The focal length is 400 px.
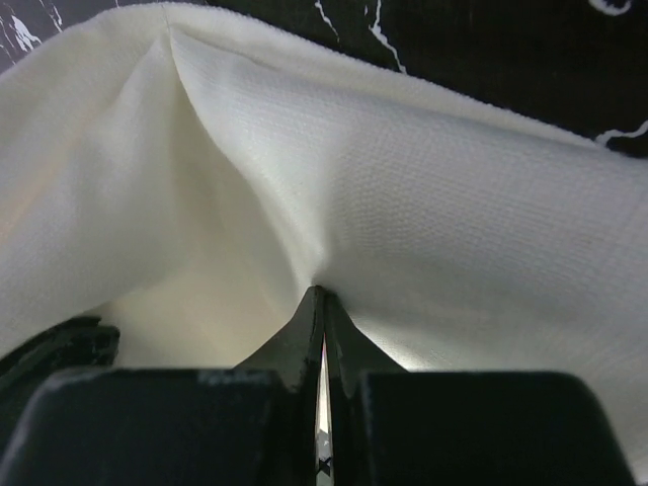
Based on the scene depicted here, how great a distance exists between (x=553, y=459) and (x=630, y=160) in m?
0.054

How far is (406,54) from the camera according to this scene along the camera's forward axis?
7.4 centimetres

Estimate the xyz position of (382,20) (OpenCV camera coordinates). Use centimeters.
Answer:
(1.0, -4.2, 7.2)

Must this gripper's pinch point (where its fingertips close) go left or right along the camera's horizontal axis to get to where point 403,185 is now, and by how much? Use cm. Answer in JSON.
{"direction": "right", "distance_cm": 1.8}

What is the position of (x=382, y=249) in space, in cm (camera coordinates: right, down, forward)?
(1.3, 0.1, 9.8)

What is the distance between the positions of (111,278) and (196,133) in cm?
4.9

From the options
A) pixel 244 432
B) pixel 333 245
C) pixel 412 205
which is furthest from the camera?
pixel 333 245

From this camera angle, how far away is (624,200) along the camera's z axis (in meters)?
0.064

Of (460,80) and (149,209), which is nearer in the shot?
(460,80)

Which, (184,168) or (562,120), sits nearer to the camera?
(562,120)

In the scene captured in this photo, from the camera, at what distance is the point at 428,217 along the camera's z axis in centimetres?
8.4

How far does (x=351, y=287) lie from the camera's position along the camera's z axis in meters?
0.117

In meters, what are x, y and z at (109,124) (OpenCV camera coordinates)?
(-0.063, -0.036, 0.114)

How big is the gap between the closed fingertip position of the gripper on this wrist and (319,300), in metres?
0.025

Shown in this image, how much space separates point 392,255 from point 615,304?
0.150 feet

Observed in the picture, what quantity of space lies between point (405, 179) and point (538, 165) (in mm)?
25

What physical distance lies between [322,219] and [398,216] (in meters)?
0.024

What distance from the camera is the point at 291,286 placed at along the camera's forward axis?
0.140m

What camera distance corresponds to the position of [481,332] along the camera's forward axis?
0.098 m

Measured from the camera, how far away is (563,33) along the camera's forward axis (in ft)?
0.187

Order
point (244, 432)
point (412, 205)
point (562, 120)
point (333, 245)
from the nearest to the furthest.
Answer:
point (244, 432), point (562, 120), point (412, 205), point (333, 245)

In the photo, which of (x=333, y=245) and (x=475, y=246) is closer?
(x=475, y=246)

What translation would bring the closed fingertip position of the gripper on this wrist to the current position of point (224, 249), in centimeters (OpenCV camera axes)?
(-3.5, -1.9, -1.0)

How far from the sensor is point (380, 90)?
0.081m

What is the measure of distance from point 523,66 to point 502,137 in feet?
0.039

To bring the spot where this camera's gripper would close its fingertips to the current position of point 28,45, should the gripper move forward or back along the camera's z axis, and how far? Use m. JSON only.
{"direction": "forward", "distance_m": 0.034}

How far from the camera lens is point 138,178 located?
11.5 centimetres
